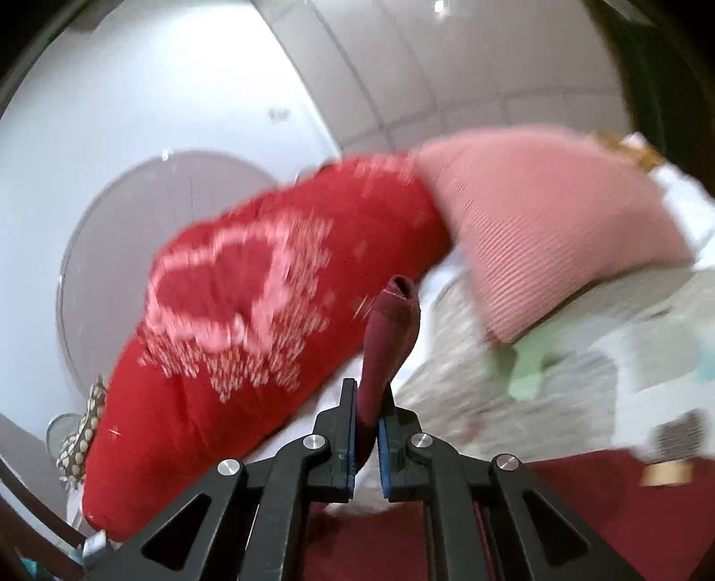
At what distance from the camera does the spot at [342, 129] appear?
172.1 cm.
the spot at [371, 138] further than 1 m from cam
Yes.
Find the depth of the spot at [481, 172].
29.7 cm.
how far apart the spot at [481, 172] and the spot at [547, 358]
24.1 cm.
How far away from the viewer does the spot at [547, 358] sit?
22.7 cm.
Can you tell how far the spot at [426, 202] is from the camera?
41.8 cm.
